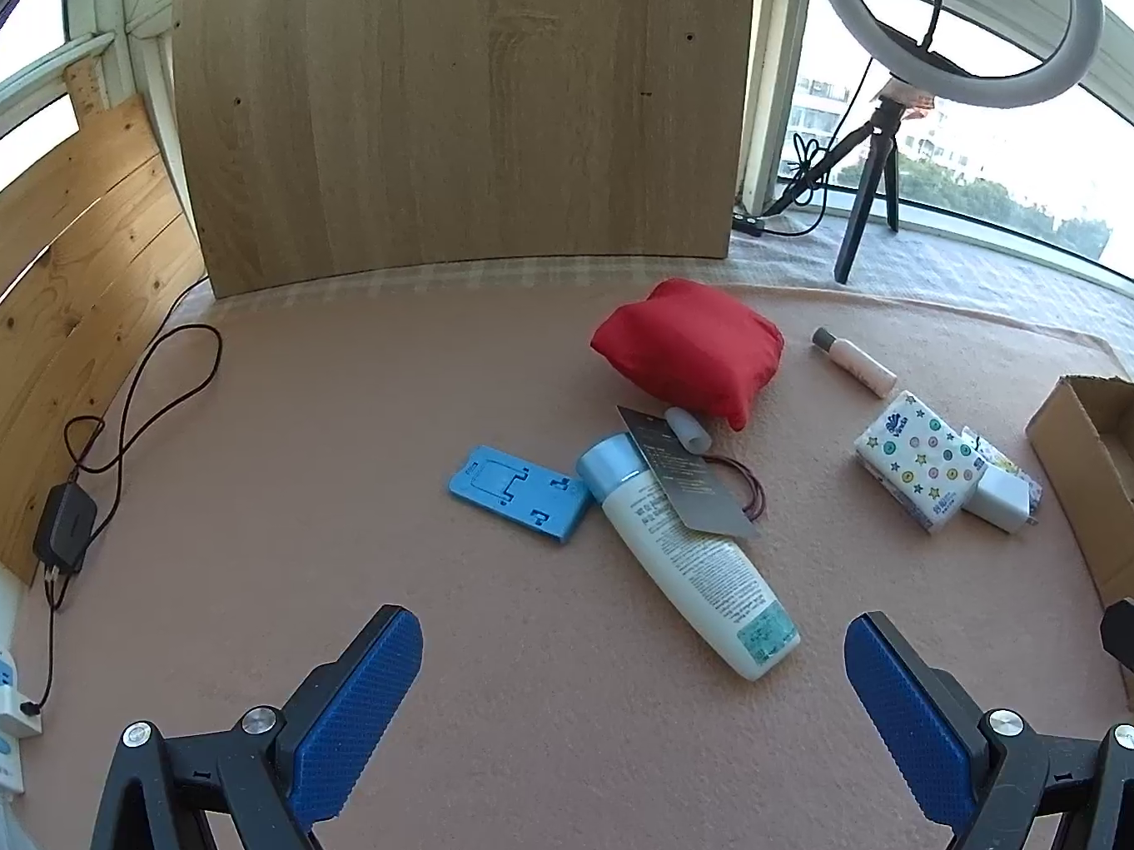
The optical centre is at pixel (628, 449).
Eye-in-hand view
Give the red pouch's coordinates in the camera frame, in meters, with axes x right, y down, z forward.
(0.035, -0.064, 0.288)
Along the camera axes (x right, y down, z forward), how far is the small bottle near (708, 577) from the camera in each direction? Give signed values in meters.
(0.034, 0.054, 0.228)
